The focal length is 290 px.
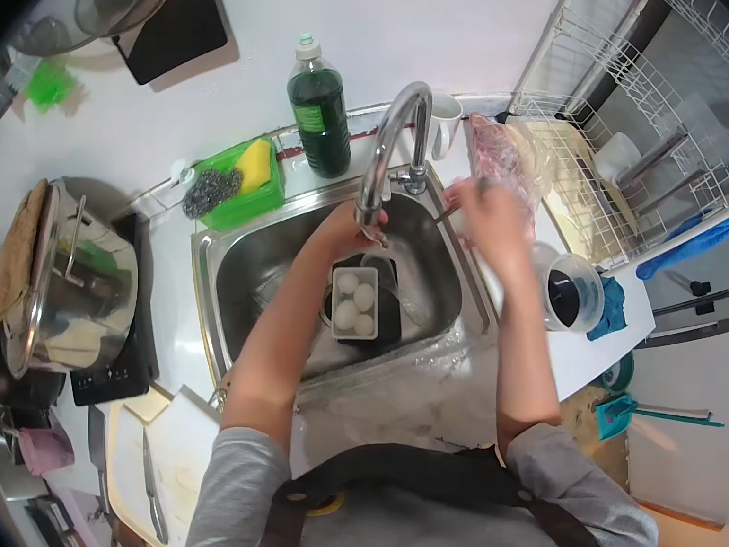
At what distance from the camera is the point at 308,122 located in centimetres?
35.8

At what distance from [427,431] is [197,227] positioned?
540mm

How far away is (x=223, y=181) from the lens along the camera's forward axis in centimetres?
39.2

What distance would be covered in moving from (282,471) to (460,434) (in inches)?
11.39

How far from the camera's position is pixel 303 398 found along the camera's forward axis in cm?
40.0

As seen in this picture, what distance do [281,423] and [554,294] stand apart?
49.1 cm

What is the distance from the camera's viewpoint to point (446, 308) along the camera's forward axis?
59.6cm

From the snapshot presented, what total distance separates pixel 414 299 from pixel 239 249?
14.70 inches

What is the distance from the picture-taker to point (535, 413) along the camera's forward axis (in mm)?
253

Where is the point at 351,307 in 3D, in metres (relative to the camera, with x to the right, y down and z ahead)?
(-0.025, 0.066, 0.560)

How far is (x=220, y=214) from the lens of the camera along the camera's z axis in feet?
1.421

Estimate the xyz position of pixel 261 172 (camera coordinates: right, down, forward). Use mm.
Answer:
(-160, -157, 410)

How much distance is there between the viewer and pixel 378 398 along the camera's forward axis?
1.307 ft

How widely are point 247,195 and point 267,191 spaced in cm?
3.3

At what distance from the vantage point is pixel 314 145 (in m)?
0.430

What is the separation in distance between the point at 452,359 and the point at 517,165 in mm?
354

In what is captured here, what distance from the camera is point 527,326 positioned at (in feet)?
0.805

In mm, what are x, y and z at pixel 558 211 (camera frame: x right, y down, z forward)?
(374, -127, 464)
